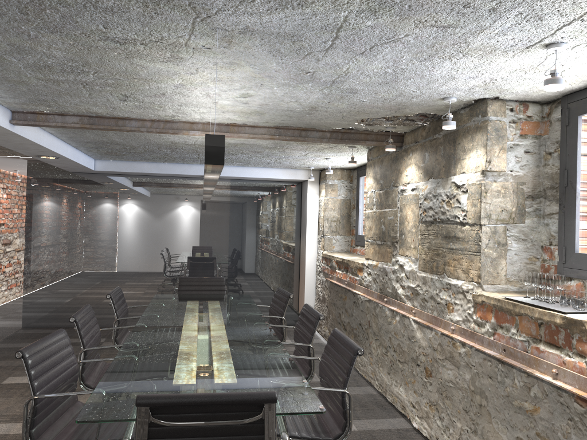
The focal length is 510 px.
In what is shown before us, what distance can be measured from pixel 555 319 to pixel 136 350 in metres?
2.08

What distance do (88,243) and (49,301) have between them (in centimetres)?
88

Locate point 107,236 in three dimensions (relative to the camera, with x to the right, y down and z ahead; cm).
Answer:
(-244, 21, 668)

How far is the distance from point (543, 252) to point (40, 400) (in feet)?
8.74

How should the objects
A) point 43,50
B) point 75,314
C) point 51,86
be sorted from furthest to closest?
point 75,314 > point 51,86 > point 43,50

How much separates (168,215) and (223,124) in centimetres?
333

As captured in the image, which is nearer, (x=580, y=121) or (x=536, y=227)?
(x=580, y=121)

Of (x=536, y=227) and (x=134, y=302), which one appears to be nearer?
(x=536, y=227)

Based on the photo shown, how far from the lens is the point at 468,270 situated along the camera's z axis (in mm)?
2956

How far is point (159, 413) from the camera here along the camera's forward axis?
68.6 inches

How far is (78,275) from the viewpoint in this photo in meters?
6.62

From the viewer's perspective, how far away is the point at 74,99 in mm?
3146

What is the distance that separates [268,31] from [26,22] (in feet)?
3.00

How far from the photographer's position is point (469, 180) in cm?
294

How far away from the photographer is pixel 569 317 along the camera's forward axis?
2.11 meters

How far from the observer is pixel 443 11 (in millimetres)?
1719

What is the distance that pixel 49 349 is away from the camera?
2.43 m

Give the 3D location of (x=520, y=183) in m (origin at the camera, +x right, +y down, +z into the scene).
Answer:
(1.28, -0.20, 2.86)

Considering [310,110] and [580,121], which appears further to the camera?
[310,110]

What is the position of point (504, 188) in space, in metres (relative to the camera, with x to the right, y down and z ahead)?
(1.18, -0.18, 2.84)

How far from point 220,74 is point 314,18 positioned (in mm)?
841

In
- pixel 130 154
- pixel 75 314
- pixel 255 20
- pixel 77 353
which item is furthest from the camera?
pixel 130 154

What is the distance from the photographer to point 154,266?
22.3 feet
